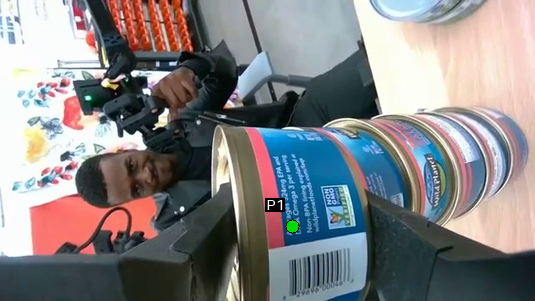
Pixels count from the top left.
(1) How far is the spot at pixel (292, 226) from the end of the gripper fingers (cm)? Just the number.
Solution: 2.9
